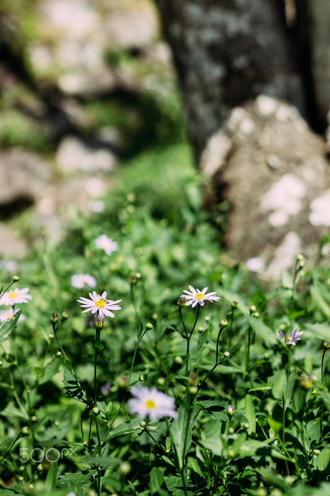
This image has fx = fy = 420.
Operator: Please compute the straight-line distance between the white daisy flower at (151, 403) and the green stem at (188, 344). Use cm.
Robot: 5.0 cm or so.
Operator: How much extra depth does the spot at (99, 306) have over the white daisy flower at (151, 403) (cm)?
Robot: Something like 5.9 cm.
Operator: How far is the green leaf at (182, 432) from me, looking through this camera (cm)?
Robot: Roughly 28.3 cm.
